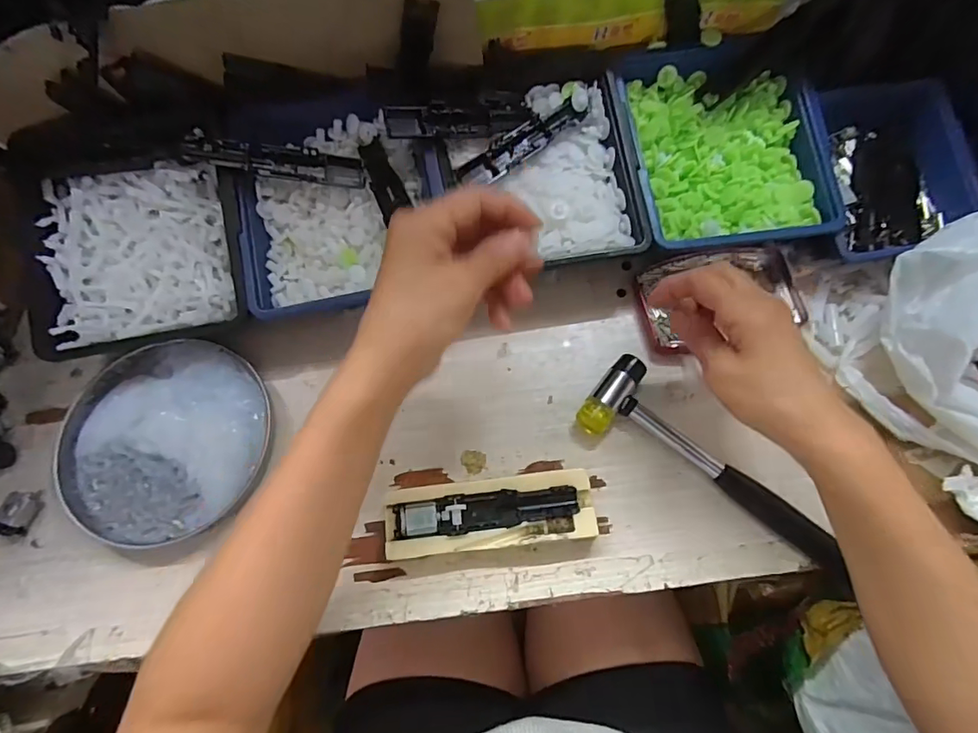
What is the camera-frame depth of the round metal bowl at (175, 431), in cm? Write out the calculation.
Edges: (57, 443), (272, 443)
True span across the line of sight ≈ 15.5 cm
Apparent span = 272 − 57 = 215 px
Focal length ≈ 500 px
Depth = focal length × true span / apparent span = 500 × 15.5 / 215 = 36.0 cm
